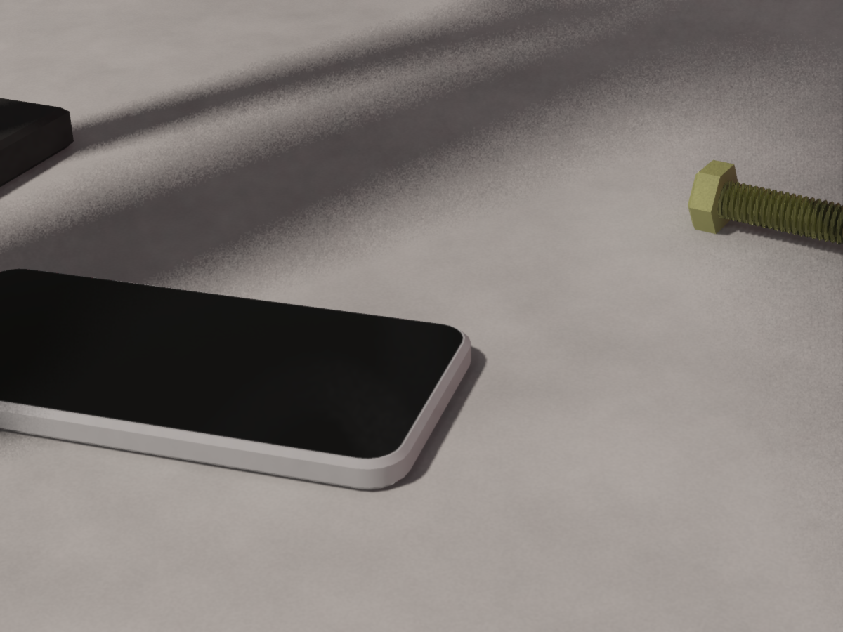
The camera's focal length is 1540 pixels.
1. For the surface at (177, 76) and the surface at (203, 415), which is farther from the camera?
A) the surface at (177, 76)
B) the surface at (203, 415)
A) the surface at (177, 76)
2. If you measured straight from the surface at (203, 415) to the surface at (145, 340) with a ruler, what would you get?
A) 6.2 cm
B) 4.1 cm
B) 4.1 cm
3. Estimate the camera's range to the surface at (408, 545).
A) 12.3 cm
B) 20.1 cm
C) 32.9 cm
C) 32.9 cm
